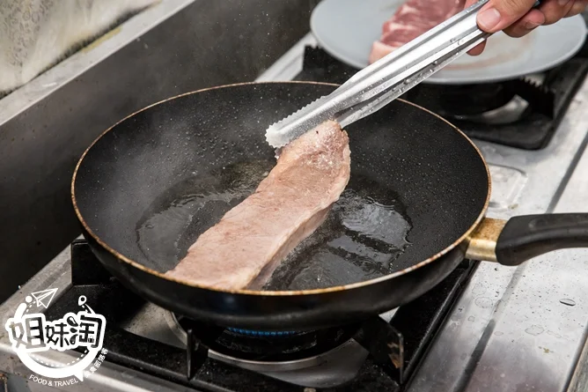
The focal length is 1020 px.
Prompt: If you measured the longest edge of the frying pan interior and of the stove burner @ (266, 341), which would be greater?
Response: The frying pan interior.

Prompt: Let me know the depth of the frying pan interior.
Response: 0.83 m.

